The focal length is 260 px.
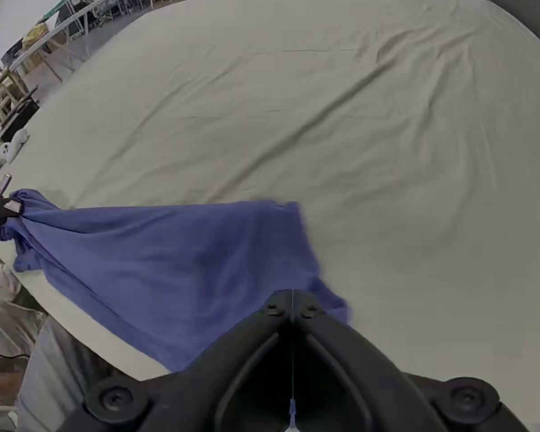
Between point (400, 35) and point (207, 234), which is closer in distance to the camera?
point (207, 234)

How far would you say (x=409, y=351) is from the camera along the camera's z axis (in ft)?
0.621

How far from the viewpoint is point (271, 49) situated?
0.482 metres

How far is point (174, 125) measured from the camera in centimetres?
40.5

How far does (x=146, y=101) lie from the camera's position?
0.477m

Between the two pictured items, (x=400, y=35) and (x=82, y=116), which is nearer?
(x=400, y=35)

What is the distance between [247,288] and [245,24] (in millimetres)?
738

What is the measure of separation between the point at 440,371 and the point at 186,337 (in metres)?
0.220

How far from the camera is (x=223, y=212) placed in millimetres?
280

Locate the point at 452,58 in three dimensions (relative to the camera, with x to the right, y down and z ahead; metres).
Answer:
(0.377, -0.321, 0.368)

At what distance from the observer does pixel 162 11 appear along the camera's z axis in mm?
1031

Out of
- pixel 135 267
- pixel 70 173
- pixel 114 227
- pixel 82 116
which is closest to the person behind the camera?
pixel 135 267

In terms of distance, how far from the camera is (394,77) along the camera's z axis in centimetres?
36.2

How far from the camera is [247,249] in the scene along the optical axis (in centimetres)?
25.9

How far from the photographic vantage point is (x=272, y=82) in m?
0.412

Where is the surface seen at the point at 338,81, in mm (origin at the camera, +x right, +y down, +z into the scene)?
(114, -224, 379)

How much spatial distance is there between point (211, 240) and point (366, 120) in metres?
0.261

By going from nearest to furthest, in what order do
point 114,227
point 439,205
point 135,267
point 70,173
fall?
1. point 135,267
2. point 439,205
3. point 114,227
4. point 70,173

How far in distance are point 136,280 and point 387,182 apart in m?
0.280

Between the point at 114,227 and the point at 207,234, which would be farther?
the point at 114,227

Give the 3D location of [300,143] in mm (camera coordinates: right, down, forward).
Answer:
(40, -96, 328)

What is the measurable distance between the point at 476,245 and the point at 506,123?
0.246 metres

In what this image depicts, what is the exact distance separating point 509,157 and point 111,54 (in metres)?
1.308
